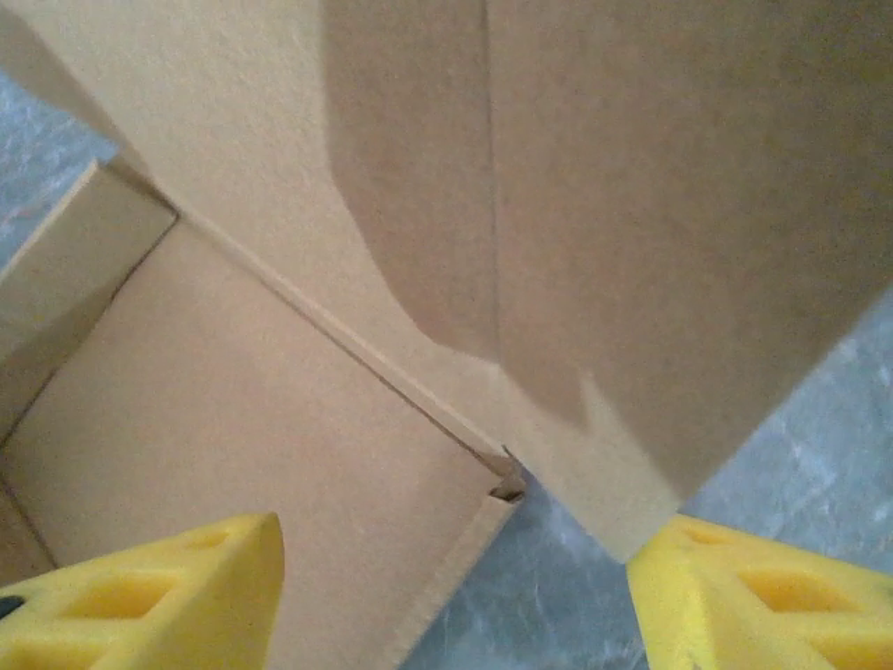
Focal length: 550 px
(1) Is the target, the brown cardboard at pixel (66, 272), left or right of where the fingers are?
Solution: left
(2) Give the depth of the brown cardboard at pixel (66, 272) relative to the camera. Use cm.
Solution: ~22.2 cm
